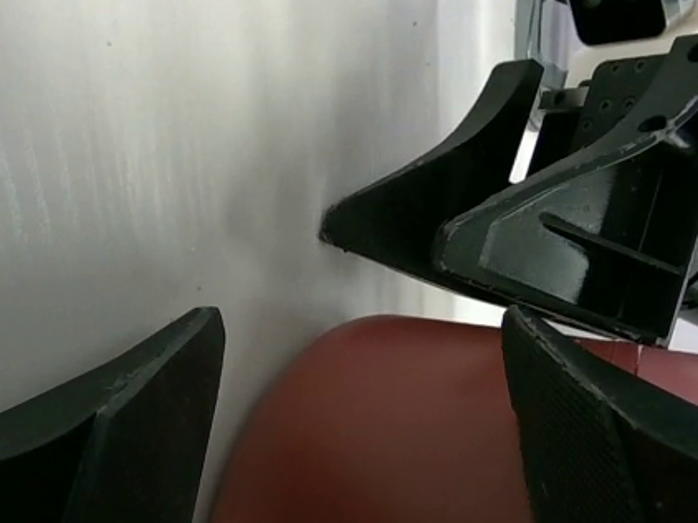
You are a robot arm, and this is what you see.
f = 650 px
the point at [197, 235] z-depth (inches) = 6.1
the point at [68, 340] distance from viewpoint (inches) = 4.9
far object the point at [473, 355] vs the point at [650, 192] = point at [650, 192]
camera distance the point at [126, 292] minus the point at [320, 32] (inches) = -2.4
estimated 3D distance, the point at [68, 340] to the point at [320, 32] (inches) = 4.8
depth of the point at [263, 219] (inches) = 7.1
